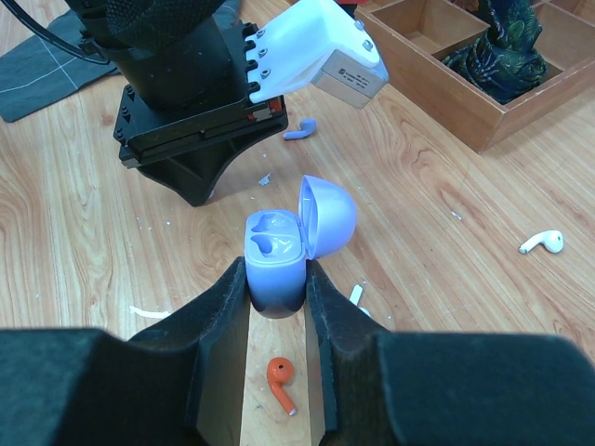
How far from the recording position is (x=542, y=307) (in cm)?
25.1

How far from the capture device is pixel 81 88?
0.374 metres

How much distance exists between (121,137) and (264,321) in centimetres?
14.5

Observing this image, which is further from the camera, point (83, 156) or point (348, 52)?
point (83, 156)

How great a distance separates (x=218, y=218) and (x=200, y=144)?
0.089 m

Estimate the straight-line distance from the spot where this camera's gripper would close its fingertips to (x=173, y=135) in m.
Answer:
0.103

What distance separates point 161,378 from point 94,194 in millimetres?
298

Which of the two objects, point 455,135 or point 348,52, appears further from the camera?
point 455,135

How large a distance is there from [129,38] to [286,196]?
16.9 centimetres

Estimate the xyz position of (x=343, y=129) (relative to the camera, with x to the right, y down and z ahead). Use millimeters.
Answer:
(46, -86, 343)

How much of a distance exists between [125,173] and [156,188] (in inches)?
1.35

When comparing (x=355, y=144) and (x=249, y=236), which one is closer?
(x=249, y=236)

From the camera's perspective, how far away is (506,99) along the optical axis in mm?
305

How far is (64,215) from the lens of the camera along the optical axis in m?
0.292

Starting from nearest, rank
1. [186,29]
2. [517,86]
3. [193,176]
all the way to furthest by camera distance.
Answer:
[186,29], [193,176], [517,86]

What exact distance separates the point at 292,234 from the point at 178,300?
0.518ft

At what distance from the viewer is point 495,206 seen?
0.295m

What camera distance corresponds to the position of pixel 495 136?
12.21 inches

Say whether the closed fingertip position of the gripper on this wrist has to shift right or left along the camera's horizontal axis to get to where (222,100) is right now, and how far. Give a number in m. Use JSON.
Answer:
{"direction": "left", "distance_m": 0.031}

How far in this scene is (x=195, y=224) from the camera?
11.30 inches

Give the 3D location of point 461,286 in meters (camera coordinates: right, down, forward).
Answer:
(0.120, 0.048, 0.259)

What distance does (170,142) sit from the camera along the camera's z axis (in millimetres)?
207

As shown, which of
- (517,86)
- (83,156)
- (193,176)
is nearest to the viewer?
(193,176)

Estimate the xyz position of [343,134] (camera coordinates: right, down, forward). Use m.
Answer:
(0.046, -0.081, 0.339)

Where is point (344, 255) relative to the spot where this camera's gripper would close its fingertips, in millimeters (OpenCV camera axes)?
(44, 6, 124)

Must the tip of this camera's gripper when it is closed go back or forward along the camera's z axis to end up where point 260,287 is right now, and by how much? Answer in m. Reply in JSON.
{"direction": "back", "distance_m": 0.032}

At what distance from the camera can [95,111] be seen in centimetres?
35.7
